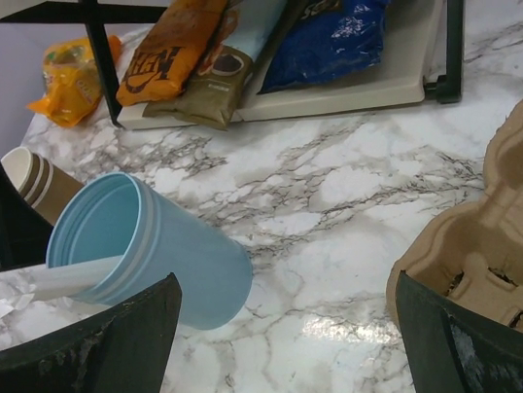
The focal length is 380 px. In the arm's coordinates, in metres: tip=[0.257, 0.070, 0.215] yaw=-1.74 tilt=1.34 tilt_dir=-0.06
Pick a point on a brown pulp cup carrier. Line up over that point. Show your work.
Brown pulp cup carrier: pixel (509, 255)
Going straight down, the gripper lands at: (400, 353)
Gap right in the picture: about 0.092 m
Gap up in the picture: about 0.047 m
Picture right, in the arm's axes = (cos(yaw), sin(yaw)) = (cos(-1.74), sin(-1.74)) = (-0.168, -0.986)
Picture up, in the arm's axes = (-sin(yaw), cos(yaw)) = (0.986, -0.168)
Move = gap right * picture right + gap up * picture up = 0.092 * (-0.168, -0.986) + 0.047 * (0.986, -0.168) = (0.031, -0.099) m
Goal = tip + move = (0.257, 0.070) + (0.031, -0.099) = (0.288, -0.029) m
Length of the move = sqrt(0.031^2 + (-0.099)^2) = 0.104 m
Lined up to begin with (within 0.02 m)? 0.104 >= 0.02, so no
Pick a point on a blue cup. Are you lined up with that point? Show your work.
Blue cup: pixel (117, 216)
Going straight down, the gripper lands at: (400, 353)
Gap right in the picture: about -0.222 m
Gap up in the picture: about 0.124 m
Picture right, in the arm's axes = (cos(yaw), sin(yaw)) = (cos(-1.74), sin(-1.74)) = (-0.168, -0.986)
Picture up, in the arm's axes = (-sin(yaw), cos(yaw)) = (0.986, -0.168)
Move = gap right * picture right + gap up * picture up = -0.222 * (-0.168, -0.986) + 0.124 * (0.986, -0.168) = (0.160, 0.198) m
Goal = tip + move = (0.257, 0.070) + (0.160, 0.198) = (0.417, 0.268) m
Length of the move = sqrt(0.160^2 + 0.198^2) = 0.255 m
Lined up (within 0.02 m)? 0.255 >= 0.02, so no
